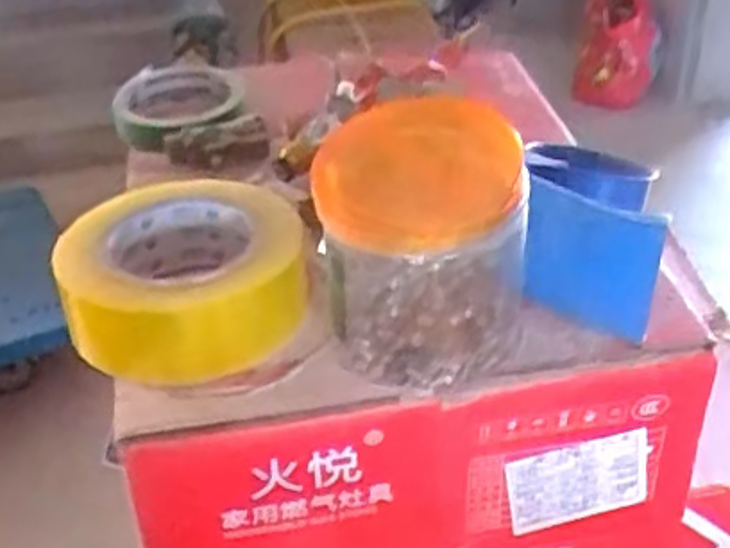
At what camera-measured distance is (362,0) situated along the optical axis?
87.69 inches

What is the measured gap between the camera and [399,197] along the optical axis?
53.6 cm

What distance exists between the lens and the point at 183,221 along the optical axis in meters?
0.562

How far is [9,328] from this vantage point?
209.9 cm

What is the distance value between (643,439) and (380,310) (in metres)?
0.160

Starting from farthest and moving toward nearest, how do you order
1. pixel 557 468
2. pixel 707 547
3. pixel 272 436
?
pixel 707 547, pixel 557 468, pixel 272 436

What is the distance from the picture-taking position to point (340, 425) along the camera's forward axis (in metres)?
0.491

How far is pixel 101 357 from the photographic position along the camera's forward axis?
0.512m

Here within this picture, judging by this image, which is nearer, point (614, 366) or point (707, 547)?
point (614, 366)

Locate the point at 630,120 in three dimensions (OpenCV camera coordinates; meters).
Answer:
(0.712, -0.411, 2.653)

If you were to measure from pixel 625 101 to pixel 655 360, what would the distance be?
2175 mm

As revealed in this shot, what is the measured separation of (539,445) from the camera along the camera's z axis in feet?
1.719

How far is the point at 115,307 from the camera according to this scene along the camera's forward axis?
490 millimetres

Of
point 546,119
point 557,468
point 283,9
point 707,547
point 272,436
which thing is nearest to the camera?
point 272,436

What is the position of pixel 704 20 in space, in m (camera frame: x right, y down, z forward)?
(0.853, -0.638, 2.481)

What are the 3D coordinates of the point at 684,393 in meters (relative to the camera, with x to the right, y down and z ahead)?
(0.166, 0.062, 0.512)

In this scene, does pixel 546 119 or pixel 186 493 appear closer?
pixel 186 493

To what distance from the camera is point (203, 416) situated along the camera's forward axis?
0.487 meters

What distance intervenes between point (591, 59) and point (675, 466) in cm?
210.2

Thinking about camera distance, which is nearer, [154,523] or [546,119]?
[154,523]

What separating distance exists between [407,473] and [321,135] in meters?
0.204

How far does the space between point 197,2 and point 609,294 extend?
2.357 metres

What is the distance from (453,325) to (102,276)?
0.580ft
